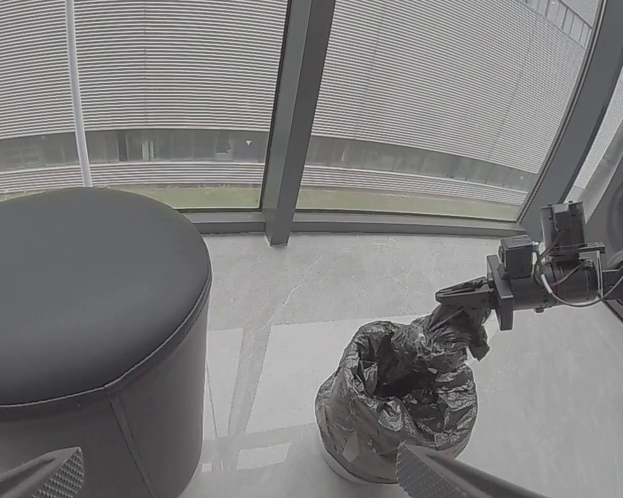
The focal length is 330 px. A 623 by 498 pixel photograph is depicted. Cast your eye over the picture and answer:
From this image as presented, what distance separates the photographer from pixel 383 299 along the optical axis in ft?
3.412

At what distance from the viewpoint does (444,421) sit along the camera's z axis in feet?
1.483

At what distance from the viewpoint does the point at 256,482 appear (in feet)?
1.669

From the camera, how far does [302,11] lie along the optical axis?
0.787 meters

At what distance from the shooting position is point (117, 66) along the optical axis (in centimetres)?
75.7

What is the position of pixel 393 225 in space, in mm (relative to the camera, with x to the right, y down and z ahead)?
(341, -100, 1398)

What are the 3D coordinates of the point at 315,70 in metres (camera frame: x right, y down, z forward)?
(0.025, -0.478, 0.855)

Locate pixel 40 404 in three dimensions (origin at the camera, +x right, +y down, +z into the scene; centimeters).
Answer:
(-16.9, 9.8, 15.1)

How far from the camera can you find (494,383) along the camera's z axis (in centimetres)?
86.2

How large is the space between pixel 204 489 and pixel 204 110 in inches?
38.26

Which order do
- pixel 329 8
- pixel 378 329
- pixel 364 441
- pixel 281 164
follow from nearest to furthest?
pixel 364 441 < pixel 378 329 < pixel 329 8 < pixel 281 164

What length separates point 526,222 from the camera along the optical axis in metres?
1.730

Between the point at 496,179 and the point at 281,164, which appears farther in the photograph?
the point at 496,179

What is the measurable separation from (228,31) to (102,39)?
0.341 meters

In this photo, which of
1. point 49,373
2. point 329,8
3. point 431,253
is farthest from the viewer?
point 431,253

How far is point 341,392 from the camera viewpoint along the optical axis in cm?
46.2

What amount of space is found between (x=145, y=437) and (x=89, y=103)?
936 mm

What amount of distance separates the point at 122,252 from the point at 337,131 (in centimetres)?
99.0

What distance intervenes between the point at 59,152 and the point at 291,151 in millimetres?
709

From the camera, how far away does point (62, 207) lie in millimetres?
300

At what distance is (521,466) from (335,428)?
0.572 metres

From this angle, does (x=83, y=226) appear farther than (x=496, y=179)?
No

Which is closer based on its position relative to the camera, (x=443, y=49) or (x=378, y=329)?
(x=378, y=329)
